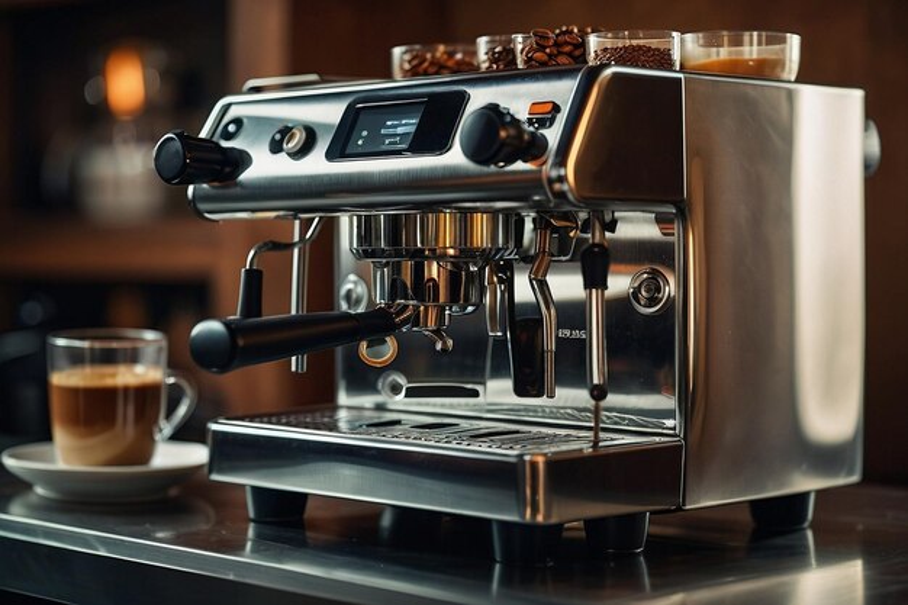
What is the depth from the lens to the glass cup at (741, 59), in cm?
156.9
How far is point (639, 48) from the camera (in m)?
1.504
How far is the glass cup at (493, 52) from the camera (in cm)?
160.5
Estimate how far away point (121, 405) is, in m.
1.767
